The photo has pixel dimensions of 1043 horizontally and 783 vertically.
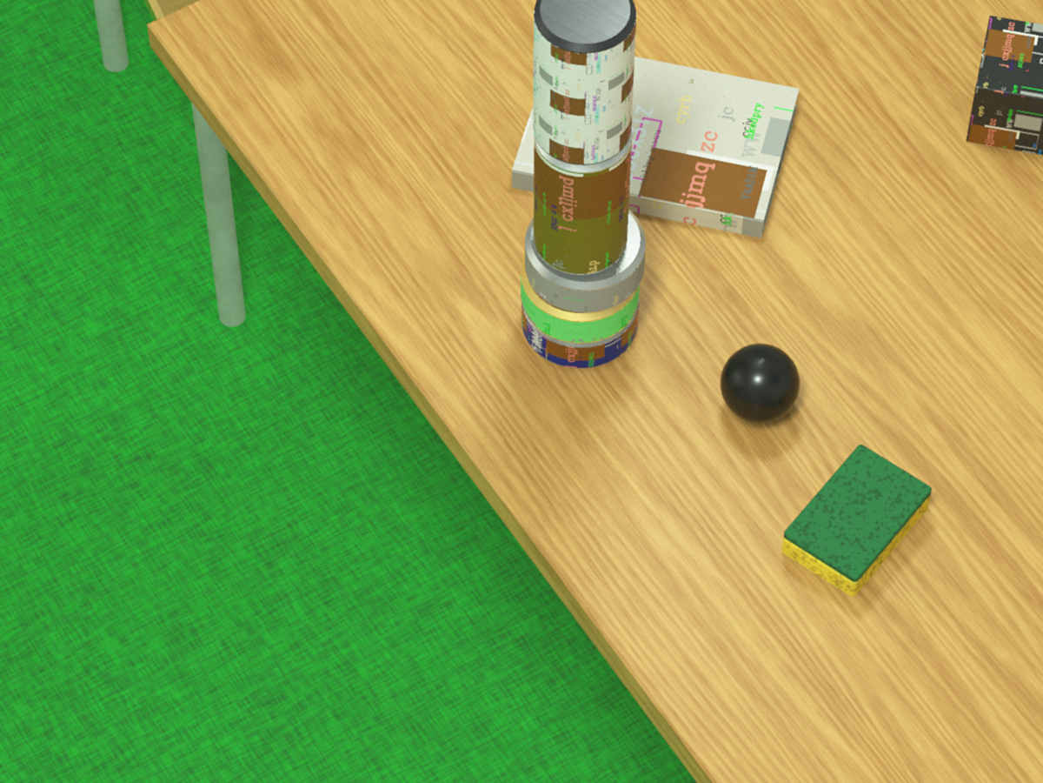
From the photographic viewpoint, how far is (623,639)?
221.5cm

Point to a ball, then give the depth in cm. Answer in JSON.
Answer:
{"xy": [760, 383], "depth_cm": 227.4}

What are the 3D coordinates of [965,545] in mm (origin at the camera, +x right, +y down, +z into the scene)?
(309, 107, 2259)

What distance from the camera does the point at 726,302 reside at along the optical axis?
7.802 feet

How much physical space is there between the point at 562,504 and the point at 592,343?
4.81 inches

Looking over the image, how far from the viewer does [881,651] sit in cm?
221.0

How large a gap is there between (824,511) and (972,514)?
0.362 ft

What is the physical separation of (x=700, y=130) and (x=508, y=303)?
0.206 meters

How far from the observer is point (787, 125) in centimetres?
244.7

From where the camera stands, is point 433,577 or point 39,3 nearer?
point 433,577

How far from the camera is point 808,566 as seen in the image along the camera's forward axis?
2.242 meters

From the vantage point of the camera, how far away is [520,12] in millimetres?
2538

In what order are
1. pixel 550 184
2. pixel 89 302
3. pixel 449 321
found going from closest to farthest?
pixel 550 184 → pixel 449 321 → pixel 89 302

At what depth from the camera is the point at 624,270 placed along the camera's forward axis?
2264 mm

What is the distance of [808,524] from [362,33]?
56.9 centimetres

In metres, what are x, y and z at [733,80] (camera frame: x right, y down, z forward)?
(0.161, -0.237, 2.472)

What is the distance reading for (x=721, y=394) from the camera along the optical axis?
2300 mm

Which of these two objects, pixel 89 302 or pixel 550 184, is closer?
pixel 550 184
